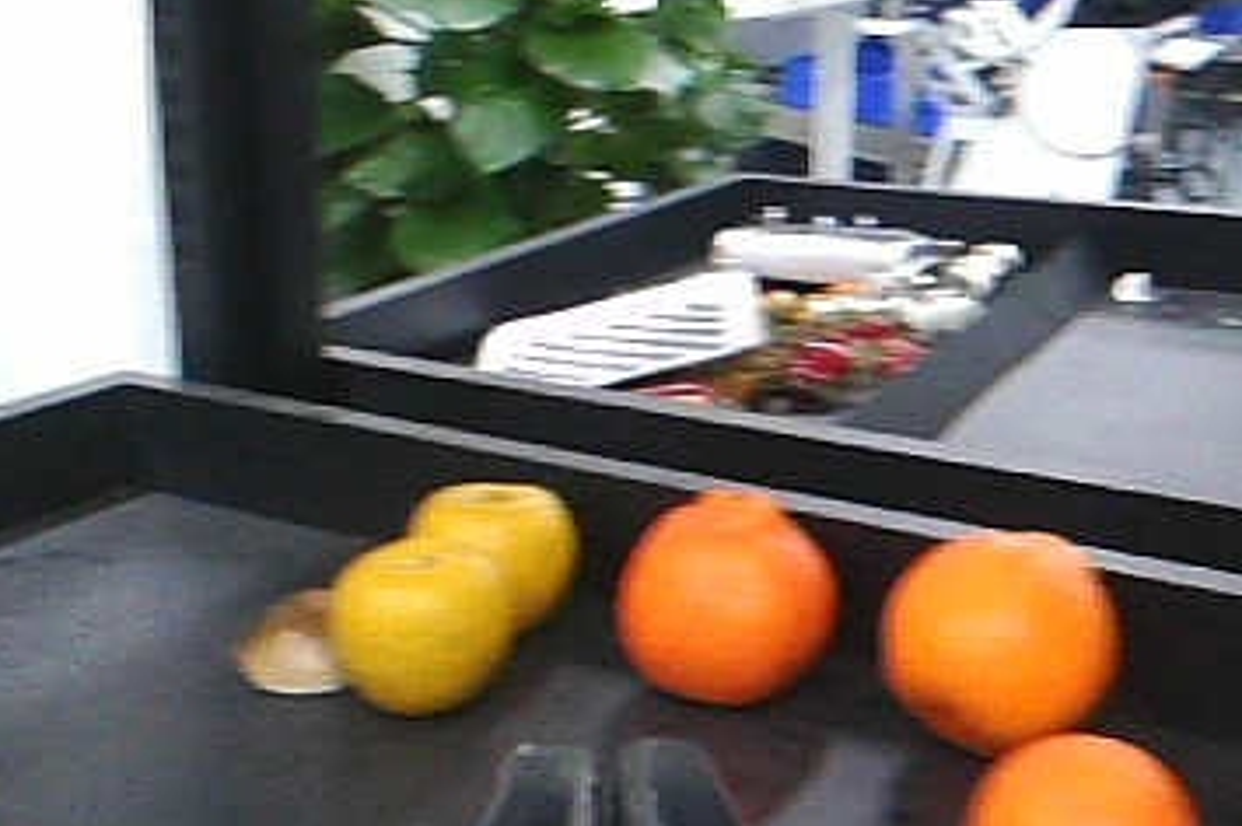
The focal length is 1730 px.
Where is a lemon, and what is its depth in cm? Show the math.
Position in the image: (418, 603)
Edge pixels: (336, 650), (511, 600)
Size in the image = sqrt((511 - 336)^2 + (650 - 600)^2) = 182 px
Real size ≈ 7.9 cm
Depth = focal length * real size / size in the image = 1730 * 7.9 / 182 = 75.1 cm
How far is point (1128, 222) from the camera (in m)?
1.50
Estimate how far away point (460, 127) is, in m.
2.31
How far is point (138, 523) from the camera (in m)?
1.01
